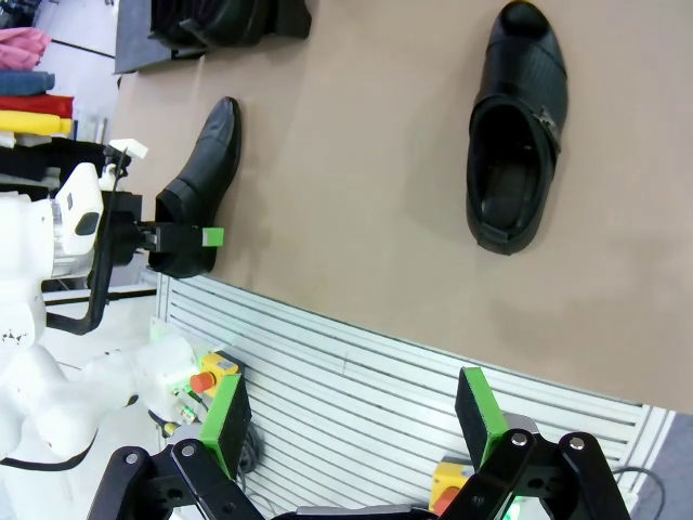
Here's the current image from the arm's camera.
### distance from camera to the emergency-stop button at <203, 379> in mm? Tell me briefly.
697 millimeters from the camera.

### how about pixel <296, 483>, is it farther than 320 millimeters from the camera
Yes

### Along the viewing direction, how far away is pixel <478, 302> in mm? Answer in a sentence.
The camera is 402 millimeters from pixel <478, 302>.

### What's the camera depth reading for pixel <601, 364> in mm? Tell me briefly.
340 millimeters or so.

